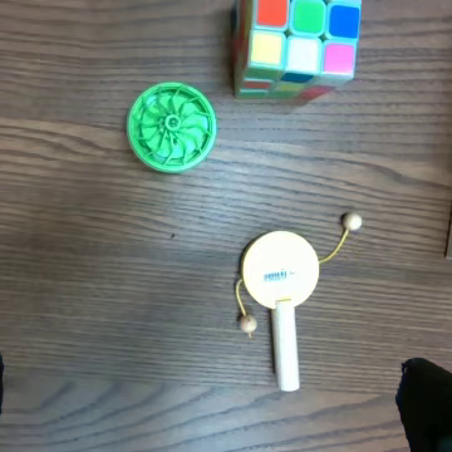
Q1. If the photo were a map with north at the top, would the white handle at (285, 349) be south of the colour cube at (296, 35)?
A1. yes

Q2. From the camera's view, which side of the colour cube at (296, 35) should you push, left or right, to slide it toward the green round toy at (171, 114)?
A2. right

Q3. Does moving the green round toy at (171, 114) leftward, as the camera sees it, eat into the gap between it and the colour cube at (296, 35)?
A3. no

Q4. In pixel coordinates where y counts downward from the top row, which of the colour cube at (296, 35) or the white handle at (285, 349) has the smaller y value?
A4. the colour cube

